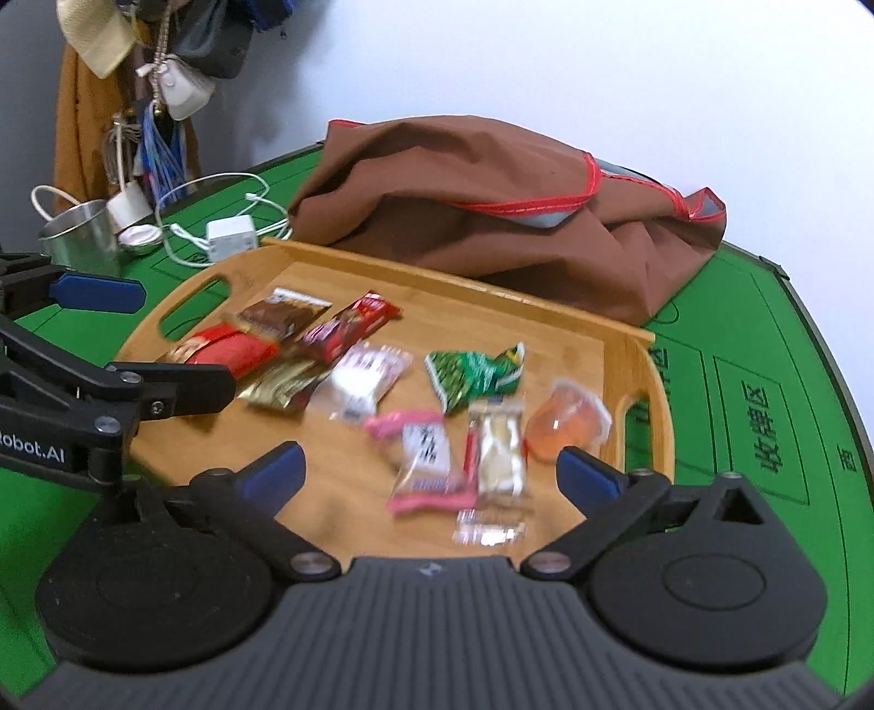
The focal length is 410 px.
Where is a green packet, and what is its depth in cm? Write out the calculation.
Pixel: (462, 378)
Endpoints: (432, 383), (521, 374)
Size in pixels = √((521 − 432)² + (383 − 374)²) = 89 px
Actual size ≈ 5.7 cm
Depth = focal length × actual size ÷ size in pixels = 410 × 5.7 ÷ 89 = 26.3 cm
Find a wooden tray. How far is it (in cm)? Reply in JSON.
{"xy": [338, 511], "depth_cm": 19.9}
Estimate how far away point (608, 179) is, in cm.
39.1
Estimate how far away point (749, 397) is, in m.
0.301
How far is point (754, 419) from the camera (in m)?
0.280
